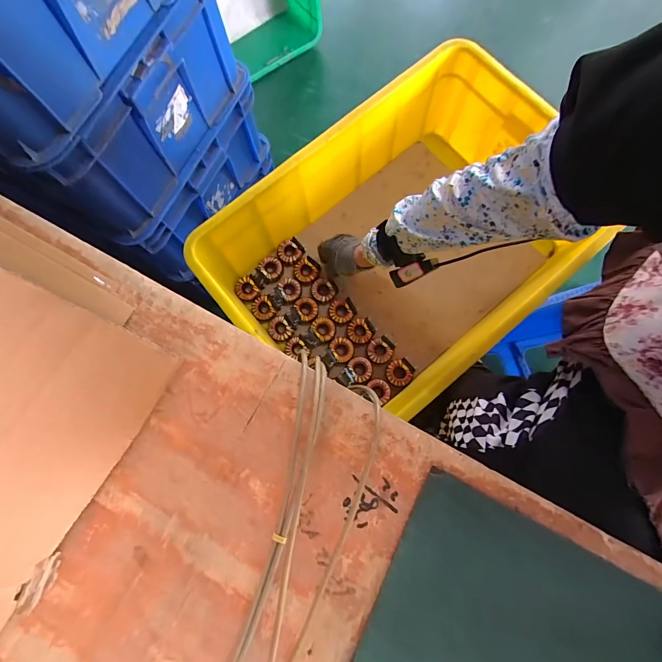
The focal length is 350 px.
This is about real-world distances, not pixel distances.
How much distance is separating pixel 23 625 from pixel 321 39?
141.9cm

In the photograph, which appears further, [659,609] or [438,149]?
[438,149]

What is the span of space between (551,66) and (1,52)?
1643mm

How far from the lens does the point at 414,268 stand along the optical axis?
0.510m

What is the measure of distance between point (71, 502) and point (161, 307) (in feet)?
0.404

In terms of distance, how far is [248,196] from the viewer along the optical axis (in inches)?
20.95

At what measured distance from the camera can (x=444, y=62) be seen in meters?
0.587

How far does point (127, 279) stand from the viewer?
0.239 meters

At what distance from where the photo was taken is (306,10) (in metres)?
1.049

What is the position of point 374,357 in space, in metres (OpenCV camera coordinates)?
(0.081, 0.049, 0.647)

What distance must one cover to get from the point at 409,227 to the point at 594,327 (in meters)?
0.232

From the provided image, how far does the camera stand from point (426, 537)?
19.7 centimetres

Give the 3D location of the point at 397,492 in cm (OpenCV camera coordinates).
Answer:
(3.9, 9.5, 20.5)

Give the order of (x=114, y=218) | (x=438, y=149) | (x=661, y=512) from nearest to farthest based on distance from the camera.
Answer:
(x=661, y=512) < (x=114, y=218) < (x=438, y=149)

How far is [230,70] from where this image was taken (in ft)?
2.002

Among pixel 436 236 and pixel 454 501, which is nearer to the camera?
pixel 454 501

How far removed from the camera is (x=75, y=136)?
1.353 ft

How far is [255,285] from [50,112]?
371 millimetres

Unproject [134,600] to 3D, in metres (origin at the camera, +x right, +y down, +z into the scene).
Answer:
(-0.111, 0.152, 0.195)

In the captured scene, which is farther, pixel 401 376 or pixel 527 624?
pixel 401 376

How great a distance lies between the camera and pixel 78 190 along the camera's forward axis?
19.11 inches

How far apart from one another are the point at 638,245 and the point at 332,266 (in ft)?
1.312

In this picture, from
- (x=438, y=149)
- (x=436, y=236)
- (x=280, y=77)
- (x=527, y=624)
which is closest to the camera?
(x=527, y=624)
